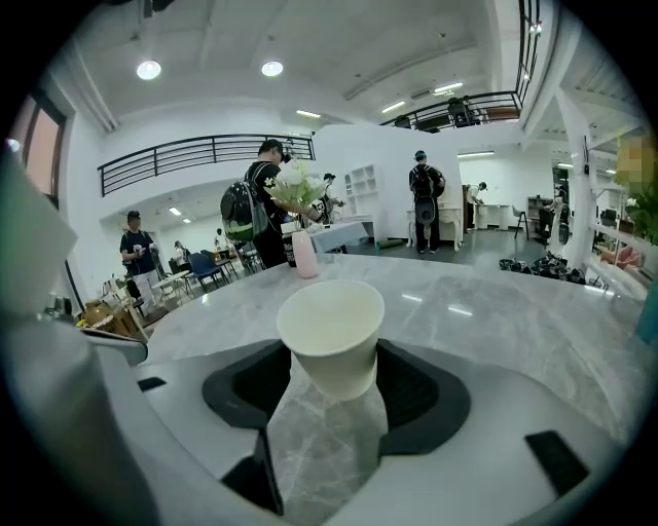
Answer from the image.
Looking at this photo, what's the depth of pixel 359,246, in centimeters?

Roughly 381.4 centimeters from the viewpoint.

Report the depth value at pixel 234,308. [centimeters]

32.5 centimeters or so.

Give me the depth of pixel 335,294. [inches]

I'd say 4.0 inches.

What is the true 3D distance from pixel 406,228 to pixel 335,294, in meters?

3.630 meters or so.

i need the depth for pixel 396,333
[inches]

I'd say 7.4 inches.

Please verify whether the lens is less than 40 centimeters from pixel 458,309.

yep

